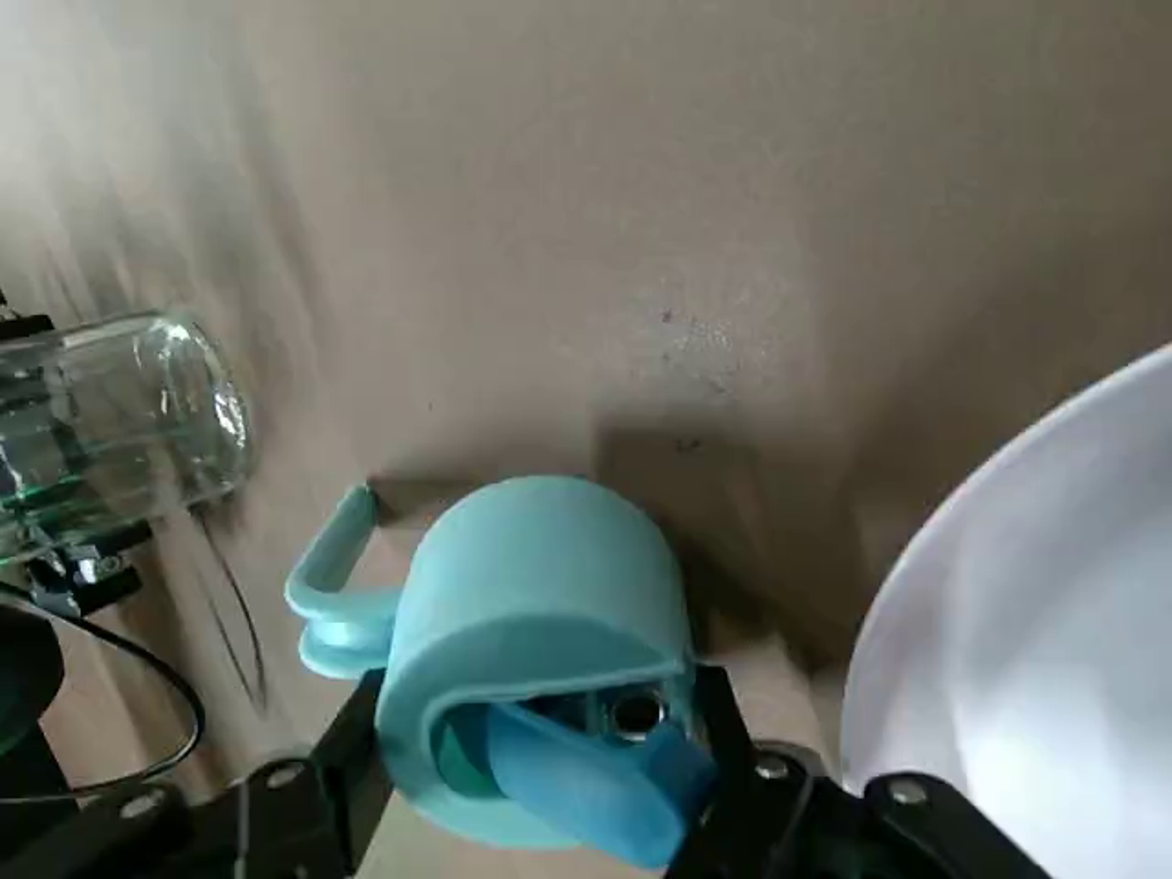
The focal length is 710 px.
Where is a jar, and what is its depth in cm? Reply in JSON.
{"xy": [119, 431], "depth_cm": 27.1}
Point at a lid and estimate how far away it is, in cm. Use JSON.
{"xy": [533, 586], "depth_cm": 11.9}
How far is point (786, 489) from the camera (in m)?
0.14
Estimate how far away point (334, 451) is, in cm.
25.2
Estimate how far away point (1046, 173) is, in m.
0.10
